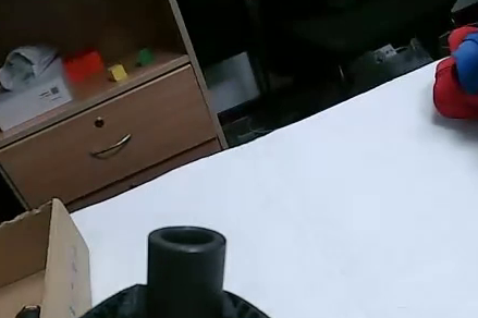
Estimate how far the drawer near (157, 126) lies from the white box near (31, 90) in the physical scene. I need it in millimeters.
308 millimeters

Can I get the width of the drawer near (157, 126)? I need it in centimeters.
18.9 centimeters

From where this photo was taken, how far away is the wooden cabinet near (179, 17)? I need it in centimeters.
107.1 centimeters

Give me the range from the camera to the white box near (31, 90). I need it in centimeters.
116.2 centimeters

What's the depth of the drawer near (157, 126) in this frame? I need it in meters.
1.176 meters

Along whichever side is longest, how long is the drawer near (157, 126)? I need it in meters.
0.503 meters

